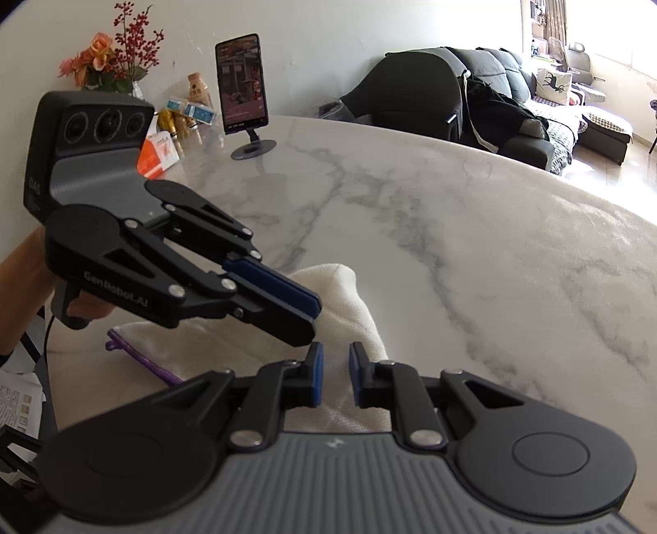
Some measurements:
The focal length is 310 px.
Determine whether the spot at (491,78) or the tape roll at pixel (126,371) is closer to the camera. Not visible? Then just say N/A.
N/A
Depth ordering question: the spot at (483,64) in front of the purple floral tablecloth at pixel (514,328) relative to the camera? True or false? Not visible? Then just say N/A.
N/A
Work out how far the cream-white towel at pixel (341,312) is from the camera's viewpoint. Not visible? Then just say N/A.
183mm
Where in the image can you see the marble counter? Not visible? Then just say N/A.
(472,230)
